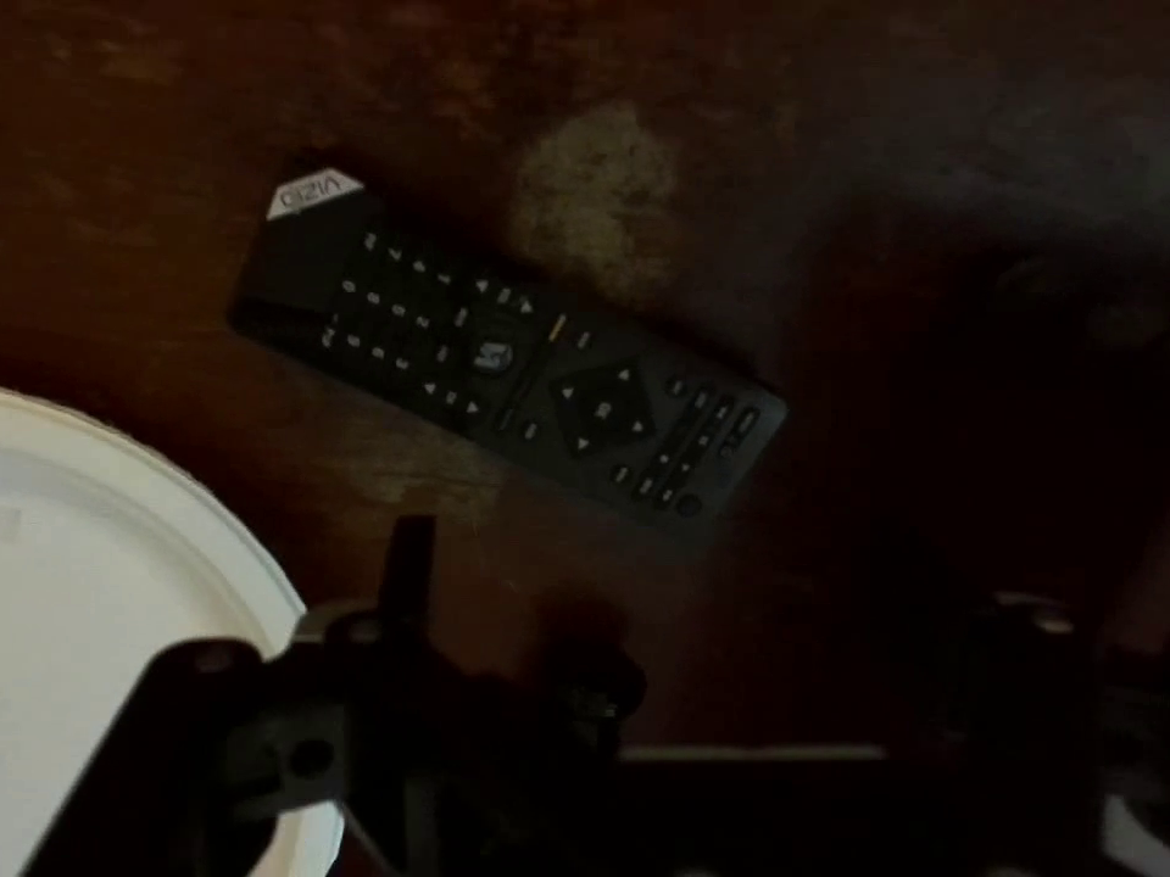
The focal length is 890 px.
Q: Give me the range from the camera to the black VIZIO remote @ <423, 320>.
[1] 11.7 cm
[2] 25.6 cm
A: [2] 25.6 cm
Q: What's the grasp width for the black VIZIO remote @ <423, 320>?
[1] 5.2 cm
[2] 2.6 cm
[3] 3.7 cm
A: [1] 5.2 cm
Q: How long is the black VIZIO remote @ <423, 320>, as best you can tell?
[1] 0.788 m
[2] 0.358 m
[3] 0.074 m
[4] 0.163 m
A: [4] 0.163 m
